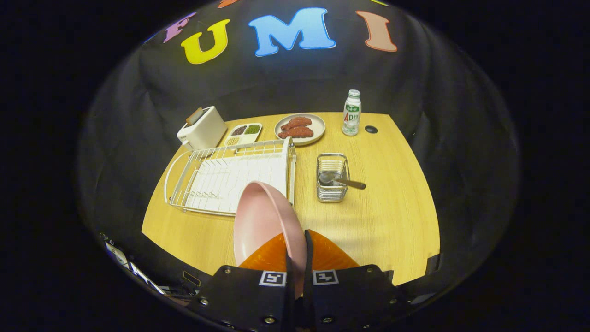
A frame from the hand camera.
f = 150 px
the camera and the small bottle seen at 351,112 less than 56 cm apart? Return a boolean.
true

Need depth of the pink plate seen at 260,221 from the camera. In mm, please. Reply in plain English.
The z-distance from the camera to the pink plate seen at 260,221 is 215 mm.

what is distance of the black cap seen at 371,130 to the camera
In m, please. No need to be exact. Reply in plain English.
The range from the camera to the black cap seen at 371,130 is 0.54 m.

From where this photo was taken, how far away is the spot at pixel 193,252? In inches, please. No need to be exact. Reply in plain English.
The spot at pixel 193,252 lies at roughly 12 in from the camera.

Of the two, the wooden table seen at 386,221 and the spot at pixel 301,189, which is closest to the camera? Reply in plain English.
Of the wooden table seen at 386,221 and the spot at pixel 301,189, the one in front from the camera's view is the wooden table seen at 386,221.

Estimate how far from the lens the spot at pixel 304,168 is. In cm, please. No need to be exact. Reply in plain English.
Along the camera's viewing axis, the spot at pixel 304,168 is 46 cm out.

